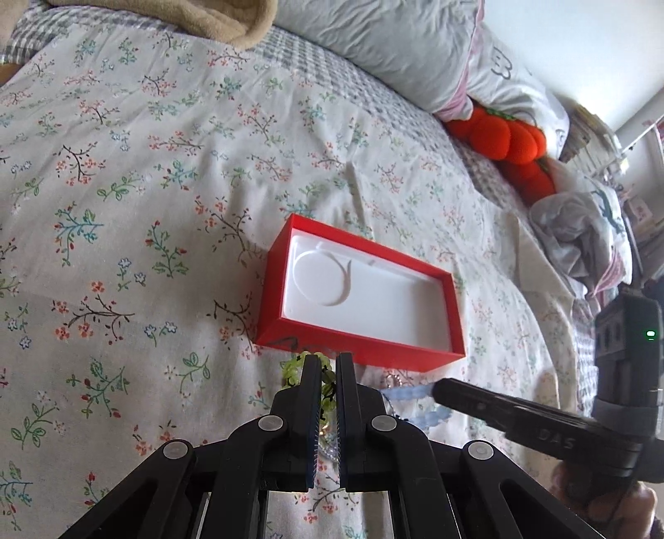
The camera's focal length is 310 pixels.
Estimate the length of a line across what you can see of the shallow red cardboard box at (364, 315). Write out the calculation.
Real size ≈ 10.8 cm
Edges: (356, 362), (377, 243)
Apparent size = √((377 - 356)² + (362 - 243)²) = 121 px
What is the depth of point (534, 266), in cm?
56.1
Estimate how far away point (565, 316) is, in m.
0.513
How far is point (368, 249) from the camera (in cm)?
27.4
